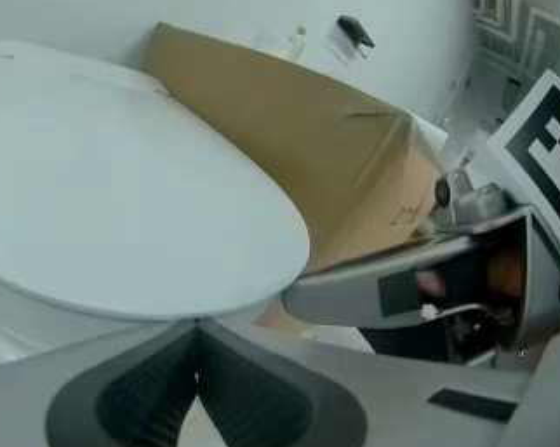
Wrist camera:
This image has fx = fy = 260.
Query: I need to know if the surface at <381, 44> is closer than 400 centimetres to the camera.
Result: yes
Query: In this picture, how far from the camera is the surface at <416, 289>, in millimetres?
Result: I'd estimate 132 millimetres.
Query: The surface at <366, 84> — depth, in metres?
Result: 1.686 metres.
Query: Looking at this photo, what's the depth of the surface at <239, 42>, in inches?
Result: Roughly 34.9 inches from the viewpoint.
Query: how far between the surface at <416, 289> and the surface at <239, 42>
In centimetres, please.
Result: Straight line: 107.0 centimetres.
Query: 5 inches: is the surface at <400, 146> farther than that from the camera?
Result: yes
